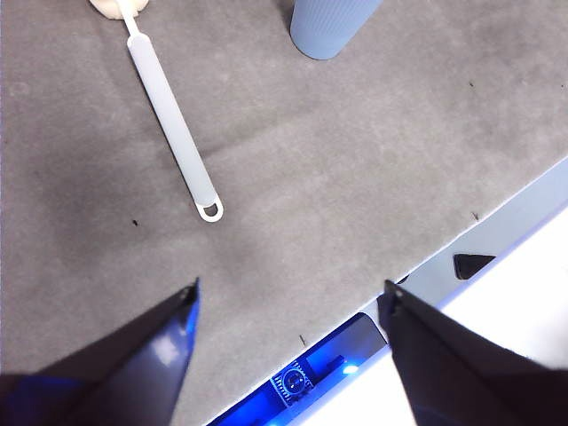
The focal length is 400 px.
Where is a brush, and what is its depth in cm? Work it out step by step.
Pixel: (169, 110)
Endpoints: (156, 115), (178, 105)
Apparent size = √((178 − 156)² + (115 − 105)²) = 24 px
Actual size ≈ 1.9 cm
Depth = focal length × actual size / apparent size = 400 × 1.9 / 24 = 31.7 cm
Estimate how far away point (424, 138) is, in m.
0.420
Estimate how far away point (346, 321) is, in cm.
34.0
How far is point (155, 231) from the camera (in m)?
0.313
